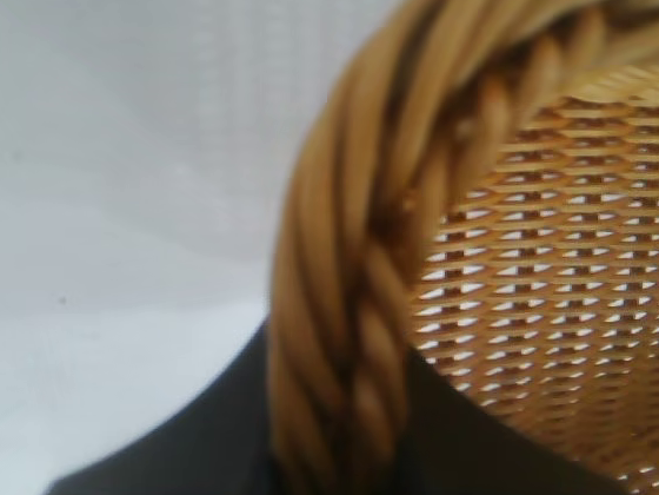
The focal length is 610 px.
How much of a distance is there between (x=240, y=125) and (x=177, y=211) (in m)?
0.04

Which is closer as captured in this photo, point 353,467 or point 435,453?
point 435,453

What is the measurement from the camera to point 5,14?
18.4 cm

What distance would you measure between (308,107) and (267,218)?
0.149 feet

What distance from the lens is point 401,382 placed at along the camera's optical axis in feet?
0.29

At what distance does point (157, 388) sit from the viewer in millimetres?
242

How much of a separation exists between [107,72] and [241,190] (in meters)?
0.06

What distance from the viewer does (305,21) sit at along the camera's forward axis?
0.714 feet

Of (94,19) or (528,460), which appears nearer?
(528,460)

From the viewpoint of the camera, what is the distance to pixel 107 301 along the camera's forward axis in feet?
0.73

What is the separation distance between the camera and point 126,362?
0.767 feet

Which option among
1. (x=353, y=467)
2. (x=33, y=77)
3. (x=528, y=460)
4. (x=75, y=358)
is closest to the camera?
(x=528, y=460)

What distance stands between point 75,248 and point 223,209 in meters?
0.05

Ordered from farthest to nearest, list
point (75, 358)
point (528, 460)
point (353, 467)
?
point (75, 358) → point (353, 467) → point (528, 460)

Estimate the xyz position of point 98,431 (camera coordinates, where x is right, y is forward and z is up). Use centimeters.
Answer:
(-8.8, 23.8, -7.0)

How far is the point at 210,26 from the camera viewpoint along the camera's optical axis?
206 mm

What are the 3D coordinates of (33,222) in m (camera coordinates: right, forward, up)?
(-0.099, 0.206, 0.009)

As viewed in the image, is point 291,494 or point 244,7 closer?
point 291,494

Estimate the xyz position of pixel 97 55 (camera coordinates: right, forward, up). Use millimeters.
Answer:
(-76, 197, 62)

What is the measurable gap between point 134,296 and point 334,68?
11.3cm

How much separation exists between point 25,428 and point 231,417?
0.607ft

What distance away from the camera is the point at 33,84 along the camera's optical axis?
0.19 m

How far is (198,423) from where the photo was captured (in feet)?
0.25
